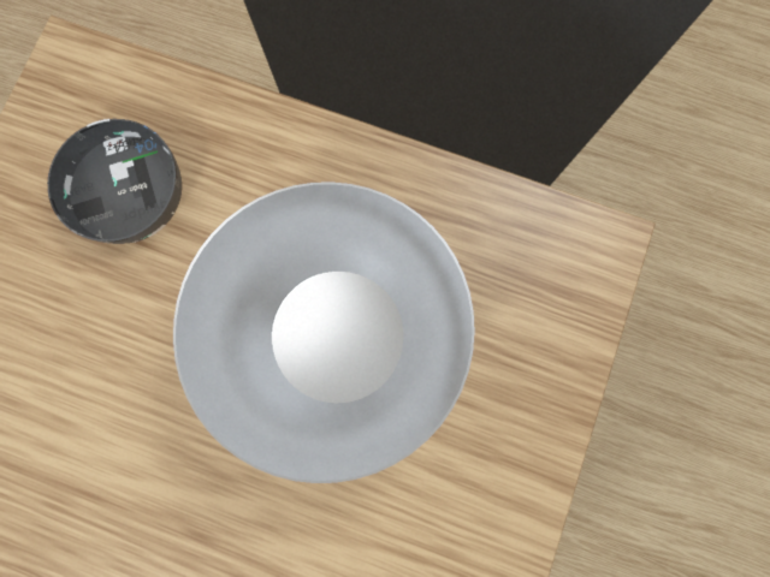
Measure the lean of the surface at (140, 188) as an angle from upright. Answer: 90°
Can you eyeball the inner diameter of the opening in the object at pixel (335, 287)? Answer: 24.6 centimeters
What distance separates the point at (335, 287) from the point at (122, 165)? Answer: 28.2 centimeters
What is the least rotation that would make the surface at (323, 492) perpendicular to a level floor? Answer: 90°
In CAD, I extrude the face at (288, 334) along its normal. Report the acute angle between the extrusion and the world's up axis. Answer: 0°
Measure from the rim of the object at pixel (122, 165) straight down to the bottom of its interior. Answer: 3.0 centimeters
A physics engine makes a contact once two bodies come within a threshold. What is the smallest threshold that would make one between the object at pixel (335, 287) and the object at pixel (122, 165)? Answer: 11.5 centimeters
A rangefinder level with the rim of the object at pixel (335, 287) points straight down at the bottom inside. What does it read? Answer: 12.8 centimeters
